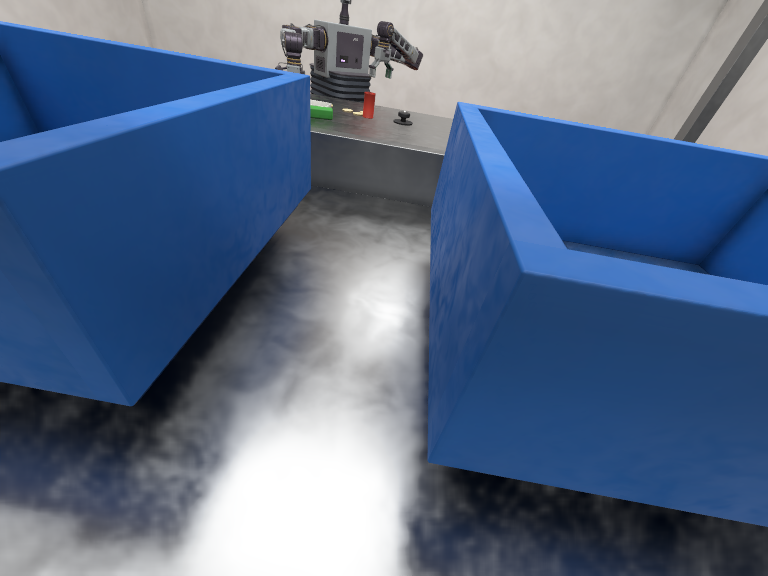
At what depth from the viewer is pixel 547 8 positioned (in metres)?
3.895

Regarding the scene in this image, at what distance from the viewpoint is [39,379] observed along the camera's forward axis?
0.815ft

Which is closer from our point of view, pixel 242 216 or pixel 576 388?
pixel 576 388

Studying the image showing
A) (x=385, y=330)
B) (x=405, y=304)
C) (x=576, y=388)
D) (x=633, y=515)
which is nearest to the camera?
(x=576, y=388)

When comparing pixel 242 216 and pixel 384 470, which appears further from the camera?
pixel 242 216

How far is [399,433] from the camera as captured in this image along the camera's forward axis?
0.344 m

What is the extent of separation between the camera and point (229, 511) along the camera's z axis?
271 millimetres

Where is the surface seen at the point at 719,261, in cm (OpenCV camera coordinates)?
(59.0, -4.7, 56.5)

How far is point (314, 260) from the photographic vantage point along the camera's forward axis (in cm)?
56.9

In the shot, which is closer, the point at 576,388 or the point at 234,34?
the point at 576,388

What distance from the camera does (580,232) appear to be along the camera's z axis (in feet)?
1.939

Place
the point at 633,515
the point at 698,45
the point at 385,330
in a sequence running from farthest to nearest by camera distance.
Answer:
the point at 698,45 > the point at 385,330 > the point at 633,515

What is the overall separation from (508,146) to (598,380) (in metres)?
0.451

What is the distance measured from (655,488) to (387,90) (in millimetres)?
5309

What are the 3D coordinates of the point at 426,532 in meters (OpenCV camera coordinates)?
(0.037, 0.212, 0.278)

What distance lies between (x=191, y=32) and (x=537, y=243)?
6.234 meters

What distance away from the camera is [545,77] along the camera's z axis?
4307 mm

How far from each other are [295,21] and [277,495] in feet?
18.240

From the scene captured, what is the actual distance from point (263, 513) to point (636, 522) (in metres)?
0.348

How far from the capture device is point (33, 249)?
0.166 m

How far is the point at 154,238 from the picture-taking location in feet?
0.813

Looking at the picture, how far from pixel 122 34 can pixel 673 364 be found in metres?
6.272

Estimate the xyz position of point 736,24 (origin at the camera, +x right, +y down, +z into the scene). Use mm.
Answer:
(3859, -2885, 3512)
